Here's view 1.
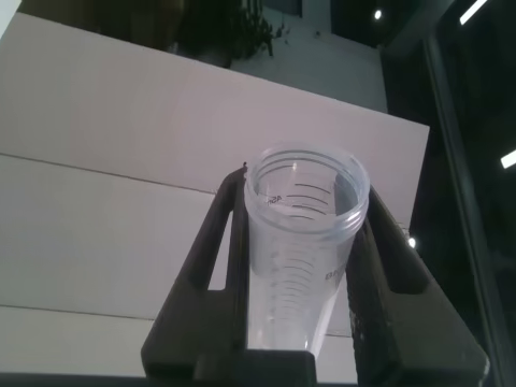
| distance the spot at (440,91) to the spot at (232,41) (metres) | 2.27 |
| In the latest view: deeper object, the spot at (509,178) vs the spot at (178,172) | spot at (509,178) |
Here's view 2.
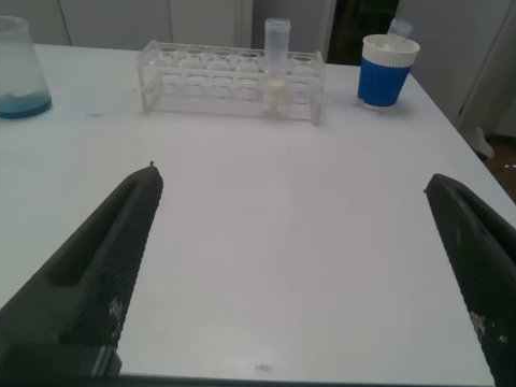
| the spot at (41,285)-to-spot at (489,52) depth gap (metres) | 1.30 |
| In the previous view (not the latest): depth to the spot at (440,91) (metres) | 3.60 |
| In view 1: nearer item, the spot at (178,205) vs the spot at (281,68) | spot at (178,205) |
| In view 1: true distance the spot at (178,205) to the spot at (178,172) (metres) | 0.11 |
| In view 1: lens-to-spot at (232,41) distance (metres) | 3.82 |
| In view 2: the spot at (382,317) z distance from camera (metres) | 0.25 |
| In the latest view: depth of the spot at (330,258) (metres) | 0.29 |
